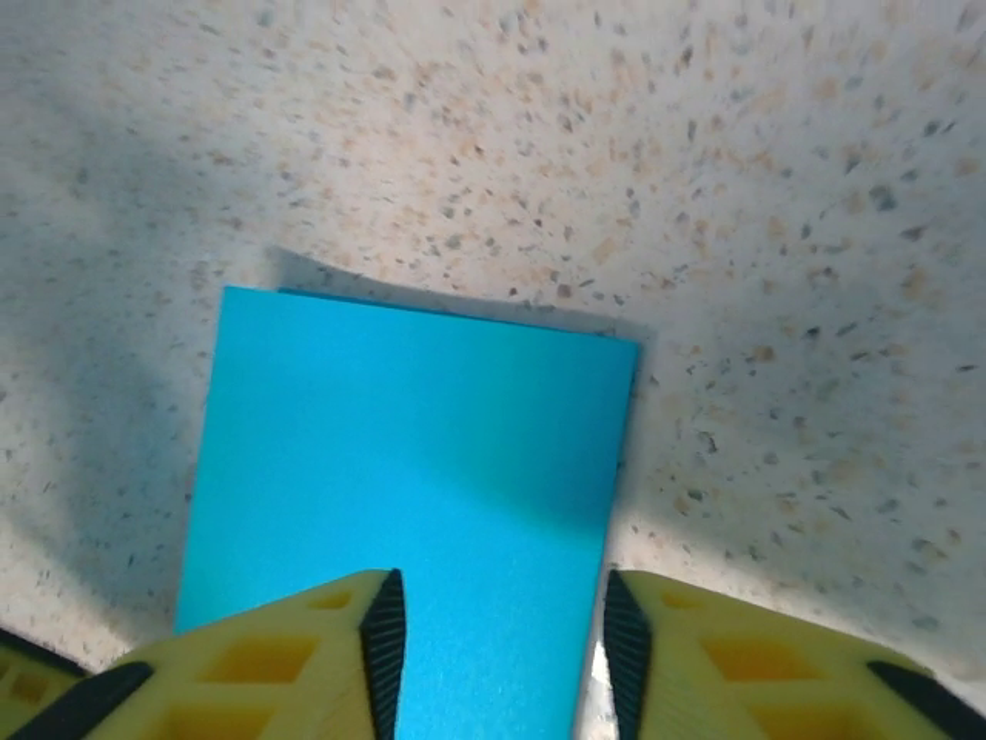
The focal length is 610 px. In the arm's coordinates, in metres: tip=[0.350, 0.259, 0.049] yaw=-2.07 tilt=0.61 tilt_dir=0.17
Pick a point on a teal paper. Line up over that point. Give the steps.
Teal paper: pixel (439, 447)
Going straight down, the gripper lands at: (573, 542)
Gap right in the image ≈ -0.029 m
Gap up in the image ≈ 0.020 m
Image right, in the arm's axes = (cos(yaw), sin(yaw)) = (cos(-2.07), sin(-2.07)) = (-0.479, -0.878)
Image up, in the arm's axes = (-sin(yaw), cos(yaw)) = (0.878, -0.479)
Move = gap right × image right + gap up × image up = -0.029 × (-0.479, -0.878) + 0.020 × (0.878, -0.479) = (0.031, 0.016) m
New position = tip + move = (0.350, 0.259) + (0.031, 0.016) = (0.381, 0.275) m
Distance to move = √(0.031² + 0.016²) = 0.035 m
Already lined up (within 0.02 m)? 0.035 ≥ 0.02, so no
